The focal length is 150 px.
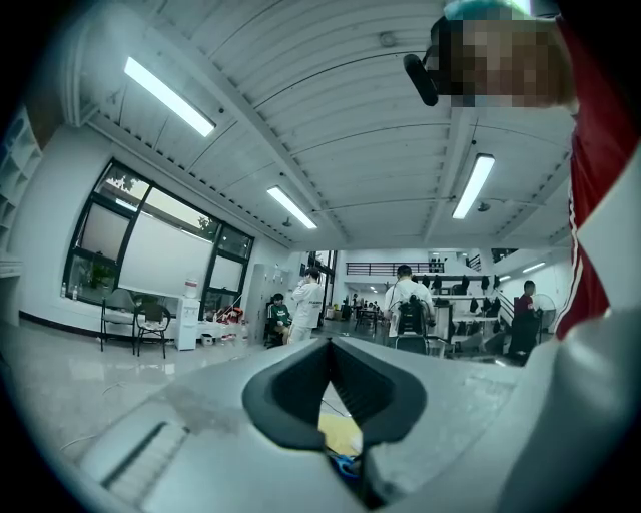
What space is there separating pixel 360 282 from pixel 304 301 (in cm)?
334.1

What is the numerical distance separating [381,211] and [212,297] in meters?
3.770

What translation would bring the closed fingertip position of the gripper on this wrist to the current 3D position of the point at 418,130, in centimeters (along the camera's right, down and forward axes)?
(94.5, -134.1, 97.3)

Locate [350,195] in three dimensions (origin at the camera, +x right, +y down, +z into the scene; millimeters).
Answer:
(433, -1013, 2283)

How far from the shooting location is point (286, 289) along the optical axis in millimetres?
3771

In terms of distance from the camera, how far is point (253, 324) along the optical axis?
9.387 ft

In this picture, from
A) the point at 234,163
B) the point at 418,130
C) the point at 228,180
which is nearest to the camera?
the point at 418,130

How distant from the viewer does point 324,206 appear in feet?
8.239

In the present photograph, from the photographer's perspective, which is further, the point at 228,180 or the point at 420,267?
the point at 420,267

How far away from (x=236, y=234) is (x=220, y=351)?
2.485 metres

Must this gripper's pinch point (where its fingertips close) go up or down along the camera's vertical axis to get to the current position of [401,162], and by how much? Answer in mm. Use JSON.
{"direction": "up", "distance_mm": 1218}

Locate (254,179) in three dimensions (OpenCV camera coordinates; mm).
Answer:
(-1074, -1255, 2103)

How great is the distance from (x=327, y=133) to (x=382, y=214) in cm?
176.9

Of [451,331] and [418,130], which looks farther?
[451,331]

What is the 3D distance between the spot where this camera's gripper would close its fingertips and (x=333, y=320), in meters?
5.169

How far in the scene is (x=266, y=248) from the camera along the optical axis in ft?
12.546

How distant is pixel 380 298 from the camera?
4755mm

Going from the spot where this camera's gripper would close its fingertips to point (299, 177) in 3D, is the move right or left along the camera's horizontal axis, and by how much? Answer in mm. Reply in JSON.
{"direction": "left", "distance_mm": 313}

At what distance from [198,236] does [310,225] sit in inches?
88.67

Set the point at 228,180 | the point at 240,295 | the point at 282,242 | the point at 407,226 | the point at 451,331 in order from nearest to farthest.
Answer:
the point at 451,331
the point at 228,180
the point at 407,226
the point at 240,295
the point at 282,242

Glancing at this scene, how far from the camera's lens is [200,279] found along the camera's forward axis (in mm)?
2513

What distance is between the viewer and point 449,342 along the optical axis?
4.095ft

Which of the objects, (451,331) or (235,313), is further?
(235,313)

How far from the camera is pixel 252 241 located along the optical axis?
11.980 feet

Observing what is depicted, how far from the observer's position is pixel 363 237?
12.034 ft

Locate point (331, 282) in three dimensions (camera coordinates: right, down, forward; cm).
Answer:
(29.1, 82.7, 536.5)

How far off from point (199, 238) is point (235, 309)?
1.672m
